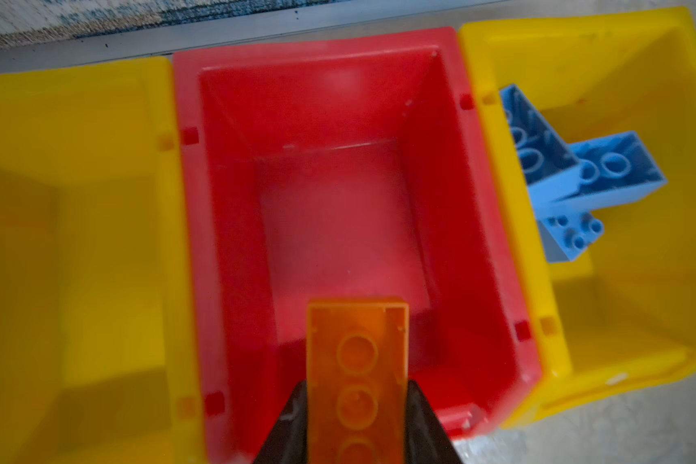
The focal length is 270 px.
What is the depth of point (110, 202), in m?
0.17
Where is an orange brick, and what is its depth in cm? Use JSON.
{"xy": [357, 338], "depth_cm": 8.4}
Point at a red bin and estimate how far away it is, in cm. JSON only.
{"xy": [445, 212], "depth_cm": 13.9}
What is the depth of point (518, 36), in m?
0.12
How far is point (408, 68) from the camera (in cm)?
12.7
